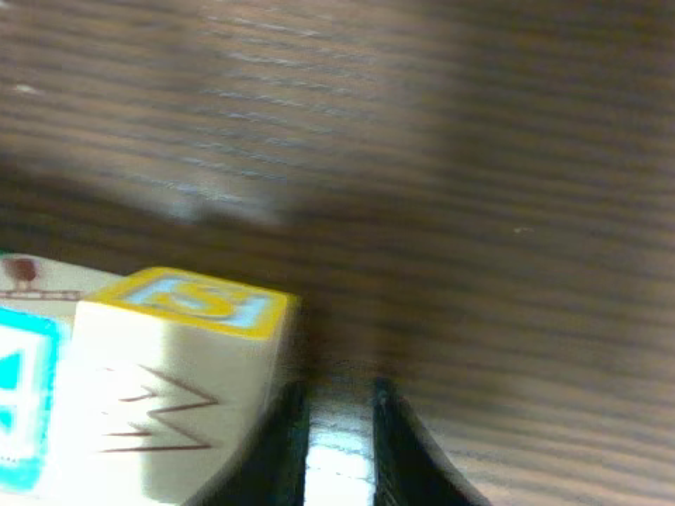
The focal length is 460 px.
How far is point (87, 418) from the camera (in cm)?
6.9
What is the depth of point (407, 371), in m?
0.099
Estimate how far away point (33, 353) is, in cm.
7.2
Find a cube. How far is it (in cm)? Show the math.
Location: (165, 392)
Edge pixels: (69, 372), (259, 414)
Apparent span = √((259 − 69)² + (414 − 372)²) = 195 px
Physical span ≈ 2.9 cm
Distance = focal length × physical span ÷ apparent span = 460 × 2.9 ÷ 195 = 6.8 cm
